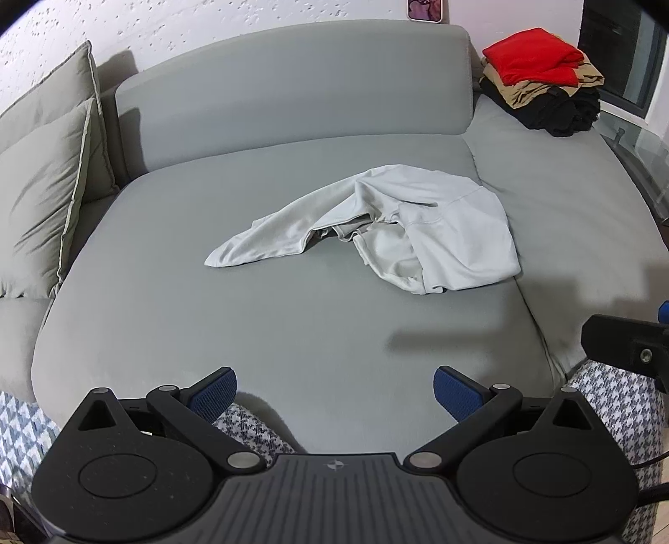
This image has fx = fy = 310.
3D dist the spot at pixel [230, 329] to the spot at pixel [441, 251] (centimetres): 25.2
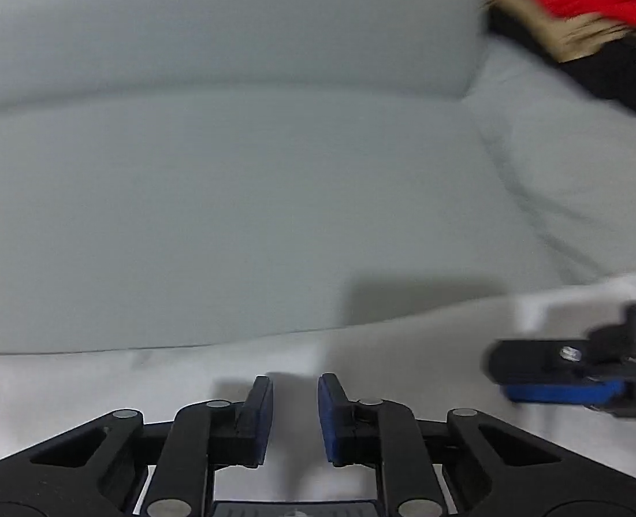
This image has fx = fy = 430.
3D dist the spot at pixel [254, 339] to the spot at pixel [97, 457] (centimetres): 12.4
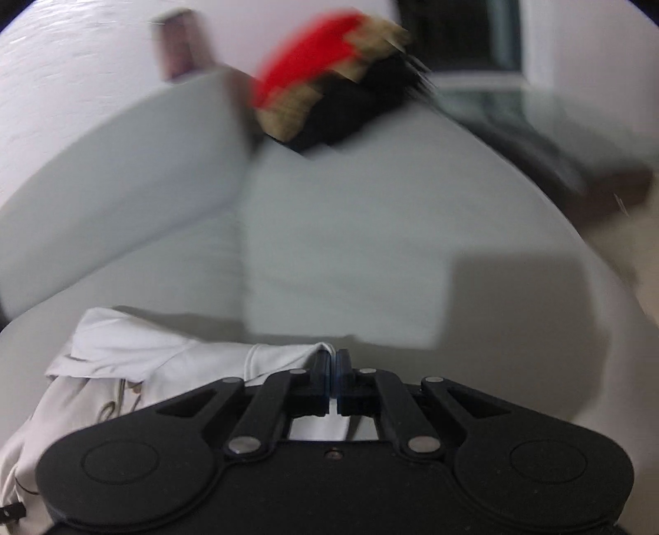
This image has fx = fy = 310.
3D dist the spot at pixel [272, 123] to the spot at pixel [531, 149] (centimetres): 41.7
